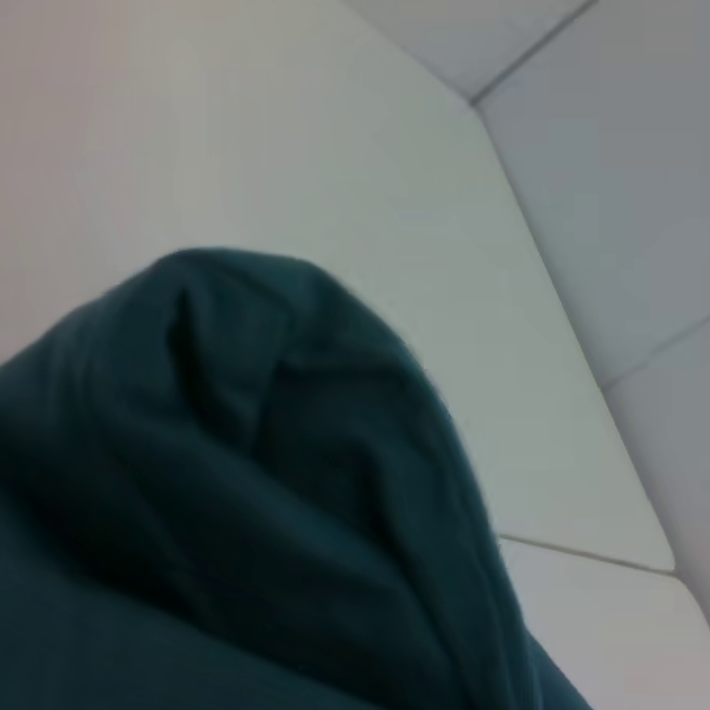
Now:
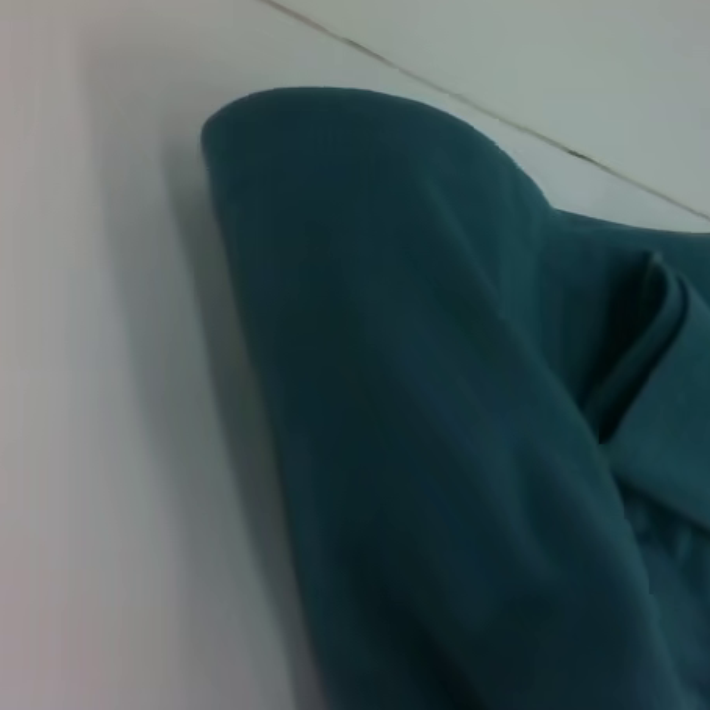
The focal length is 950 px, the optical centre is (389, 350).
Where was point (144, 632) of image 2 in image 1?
out of view
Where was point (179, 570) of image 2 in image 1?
out of view
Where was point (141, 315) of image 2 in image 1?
out of view
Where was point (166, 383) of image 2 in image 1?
out of view
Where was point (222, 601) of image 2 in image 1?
out of view
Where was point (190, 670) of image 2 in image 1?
out of view
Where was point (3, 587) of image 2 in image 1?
out of view
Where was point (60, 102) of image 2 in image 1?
out of view
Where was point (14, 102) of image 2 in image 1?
out of view
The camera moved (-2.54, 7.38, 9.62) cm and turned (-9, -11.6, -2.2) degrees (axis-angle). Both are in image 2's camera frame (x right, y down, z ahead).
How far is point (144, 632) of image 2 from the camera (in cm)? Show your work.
Match in image 1: out of view, so can't triangulate
Depth: about 18.3 cm
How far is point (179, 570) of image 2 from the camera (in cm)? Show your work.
Match in image 1: out of view, so can't triangulate
Depth: about 19.3 cm
